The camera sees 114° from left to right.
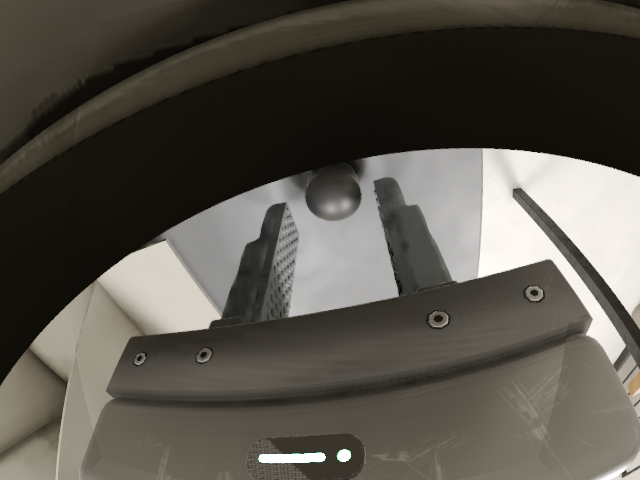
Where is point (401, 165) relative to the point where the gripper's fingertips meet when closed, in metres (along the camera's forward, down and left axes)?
(0.001, -0.022, -0.033)

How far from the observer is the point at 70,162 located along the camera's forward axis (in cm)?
11.4

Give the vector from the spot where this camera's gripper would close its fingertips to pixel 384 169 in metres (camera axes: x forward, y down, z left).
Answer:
(0.003, -0.020, -0.025)

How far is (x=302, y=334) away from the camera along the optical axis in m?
0.064

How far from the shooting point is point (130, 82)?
822mm

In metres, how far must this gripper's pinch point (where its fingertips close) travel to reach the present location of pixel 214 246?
0.079

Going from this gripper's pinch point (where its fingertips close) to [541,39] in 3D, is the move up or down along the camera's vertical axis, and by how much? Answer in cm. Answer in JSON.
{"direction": "up", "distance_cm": 7.8}

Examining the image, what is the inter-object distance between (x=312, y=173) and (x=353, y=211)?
2.7cm

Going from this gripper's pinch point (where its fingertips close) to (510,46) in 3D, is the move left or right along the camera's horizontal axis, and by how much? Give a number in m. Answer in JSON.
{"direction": "right", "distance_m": 0.051}

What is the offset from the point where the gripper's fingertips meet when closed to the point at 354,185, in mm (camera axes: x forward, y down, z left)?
(-10, -9, -9)

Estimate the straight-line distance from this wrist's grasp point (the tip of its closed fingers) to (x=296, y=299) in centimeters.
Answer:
8.0

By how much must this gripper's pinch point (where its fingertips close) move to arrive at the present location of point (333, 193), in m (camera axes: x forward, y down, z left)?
(-0.012, -0.005, 0.001)

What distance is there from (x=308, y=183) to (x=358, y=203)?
2.5 cm

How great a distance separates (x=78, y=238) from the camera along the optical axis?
0.072 ft

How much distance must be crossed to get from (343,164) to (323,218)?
0.091ft

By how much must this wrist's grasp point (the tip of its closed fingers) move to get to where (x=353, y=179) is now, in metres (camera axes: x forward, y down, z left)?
(-0.010, -0.012, -0.008)

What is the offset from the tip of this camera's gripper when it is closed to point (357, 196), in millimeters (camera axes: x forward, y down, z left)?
(-8, -5, -10)

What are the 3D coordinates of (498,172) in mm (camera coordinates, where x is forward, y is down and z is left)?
(975, -232, -613)

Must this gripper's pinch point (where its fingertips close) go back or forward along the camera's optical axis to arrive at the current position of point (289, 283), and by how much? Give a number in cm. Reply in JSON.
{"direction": "back", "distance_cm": 2.6}

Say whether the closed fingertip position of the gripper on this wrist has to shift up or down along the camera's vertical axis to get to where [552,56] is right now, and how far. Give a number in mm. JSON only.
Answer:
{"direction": "up", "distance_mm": 25}
